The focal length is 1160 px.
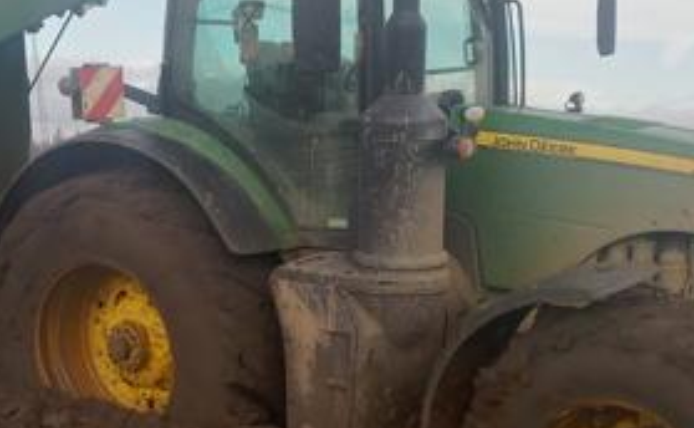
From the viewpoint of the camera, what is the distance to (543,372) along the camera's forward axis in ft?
11.9

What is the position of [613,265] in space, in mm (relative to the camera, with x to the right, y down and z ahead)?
(905, 173, 4089)

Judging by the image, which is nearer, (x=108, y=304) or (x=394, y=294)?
(x=394, y=294)

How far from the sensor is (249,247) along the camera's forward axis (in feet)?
13.9

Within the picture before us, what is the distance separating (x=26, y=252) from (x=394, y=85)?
1.72 metres

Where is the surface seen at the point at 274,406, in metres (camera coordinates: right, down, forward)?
(-0.27, 0.72, 4.37)

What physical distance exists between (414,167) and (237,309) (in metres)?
0.86

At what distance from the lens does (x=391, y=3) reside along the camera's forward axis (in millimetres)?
4226

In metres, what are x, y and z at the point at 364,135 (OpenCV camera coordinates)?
(0.06, -0.27, 4.07)

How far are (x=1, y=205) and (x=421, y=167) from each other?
77.9 inches

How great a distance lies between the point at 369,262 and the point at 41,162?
63.7 inches

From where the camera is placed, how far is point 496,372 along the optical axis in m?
3.78

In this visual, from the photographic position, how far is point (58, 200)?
15.3 feet

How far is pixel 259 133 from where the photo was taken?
4.54m

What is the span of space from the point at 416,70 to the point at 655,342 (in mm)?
1223

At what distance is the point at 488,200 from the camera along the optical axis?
14.5ft

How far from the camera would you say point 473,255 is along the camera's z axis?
175 inches

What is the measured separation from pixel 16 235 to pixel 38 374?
23.1 inches

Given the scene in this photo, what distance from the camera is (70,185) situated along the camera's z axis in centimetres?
467
